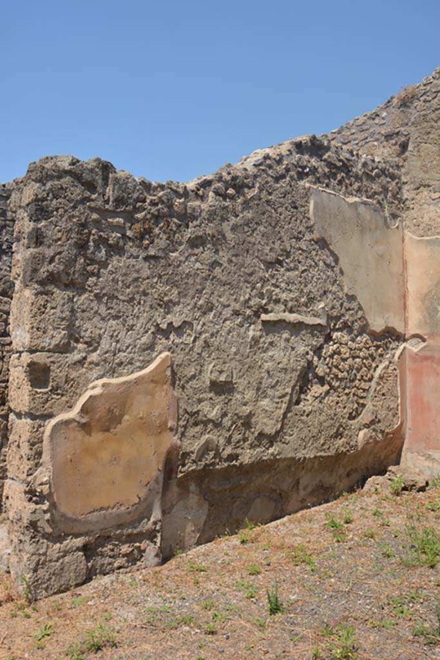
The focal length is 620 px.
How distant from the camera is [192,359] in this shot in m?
4.00

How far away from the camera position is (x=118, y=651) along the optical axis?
2803 millimetres

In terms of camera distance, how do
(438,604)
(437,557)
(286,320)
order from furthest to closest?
(286,320) > (437,557) > (438,604)

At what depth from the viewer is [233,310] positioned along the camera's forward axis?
4254mm

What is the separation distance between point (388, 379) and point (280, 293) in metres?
1.53

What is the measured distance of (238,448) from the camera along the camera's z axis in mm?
4230

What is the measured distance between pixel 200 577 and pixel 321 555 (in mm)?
785

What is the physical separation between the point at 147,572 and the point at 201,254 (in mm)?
2003

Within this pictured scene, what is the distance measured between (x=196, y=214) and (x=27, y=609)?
2.52 meters

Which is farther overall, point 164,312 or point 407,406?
point 407,406

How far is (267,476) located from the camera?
4.46 meters

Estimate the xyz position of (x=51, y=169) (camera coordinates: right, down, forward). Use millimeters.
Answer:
(-945, -900, 3477)

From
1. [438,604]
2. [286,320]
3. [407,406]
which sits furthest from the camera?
[407,406]

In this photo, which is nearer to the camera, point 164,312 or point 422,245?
point 164,312

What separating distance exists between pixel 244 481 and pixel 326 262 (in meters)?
1.85

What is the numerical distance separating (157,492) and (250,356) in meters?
1.15

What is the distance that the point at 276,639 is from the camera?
2.84 meters

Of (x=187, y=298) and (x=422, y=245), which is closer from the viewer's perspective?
(x=187, y=298)

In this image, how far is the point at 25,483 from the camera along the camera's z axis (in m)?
3.31

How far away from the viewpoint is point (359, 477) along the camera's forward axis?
5.23m

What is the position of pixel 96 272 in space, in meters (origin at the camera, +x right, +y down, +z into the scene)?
(-0.72, -0.34, 3.61)

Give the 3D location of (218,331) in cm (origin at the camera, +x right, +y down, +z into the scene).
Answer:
(-1, 1, 415)

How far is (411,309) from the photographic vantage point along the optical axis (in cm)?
568
